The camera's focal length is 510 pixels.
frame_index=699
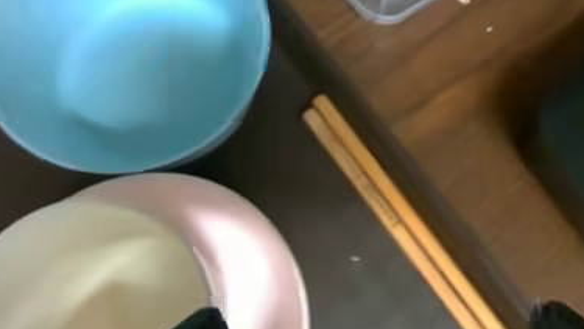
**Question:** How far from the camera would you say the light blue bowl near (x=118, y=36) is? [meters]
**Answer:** Roughly 0.269 m.

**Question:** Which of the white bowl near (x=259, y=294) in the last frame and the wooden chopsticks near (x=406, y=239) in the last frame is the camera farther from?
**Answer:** The wooden chopsticks lies farther out.

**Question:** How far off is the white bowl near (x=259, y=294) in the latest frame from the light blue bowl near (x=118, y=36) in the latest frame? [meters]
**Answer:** Looks like 0.155 m.

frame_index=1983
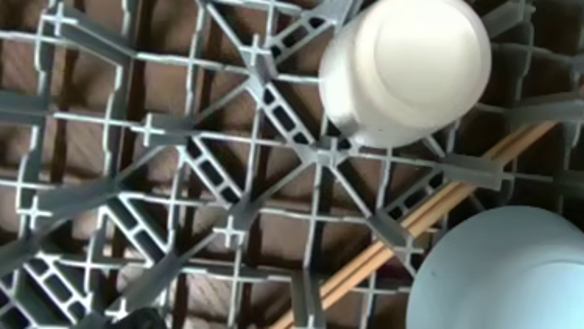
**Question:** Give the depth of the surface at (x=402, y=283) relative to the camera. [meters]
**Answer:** 0.298 m.

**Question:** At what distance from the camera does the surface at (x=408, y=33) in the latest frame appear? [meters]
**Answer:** The surface at (x=408, y=33) in the latest frame sits about 0.195 m away.

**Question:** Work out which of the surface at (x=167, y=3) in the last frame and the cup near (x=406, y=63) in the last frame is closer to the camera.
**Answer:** The cup near (x=406, y=63) in the last frame, I think.

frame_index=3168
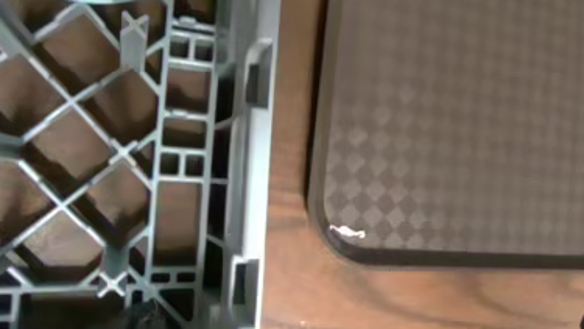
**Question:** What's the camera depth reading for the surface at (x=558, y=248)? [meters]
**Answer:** It's about 0.393 m away.

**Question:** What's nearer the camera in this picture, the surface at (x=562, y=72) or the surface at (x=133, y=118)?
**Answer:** The surface at (x=133, y=118) is the nearer one.

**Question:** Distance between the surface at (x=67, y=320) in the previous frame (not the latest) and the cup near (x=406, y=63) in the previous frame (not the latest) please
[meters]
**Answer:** Around 0.231 m.

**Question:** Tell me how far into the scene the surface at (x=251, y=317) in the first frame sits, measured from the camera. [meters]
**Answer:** Its depth is about 0.192 m.

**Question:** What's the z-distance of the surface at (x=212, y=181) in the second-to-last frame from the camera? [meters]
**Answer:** I'd say 0.293 m.

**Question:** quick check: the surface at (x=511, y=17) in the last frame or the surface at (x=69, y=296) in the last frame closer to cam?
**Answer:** Going with the surface at (x=69, y=296) in the last frame.

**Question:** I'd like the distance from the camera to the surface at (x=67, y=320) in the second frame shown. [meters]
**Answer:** It's about 0.298 m away.

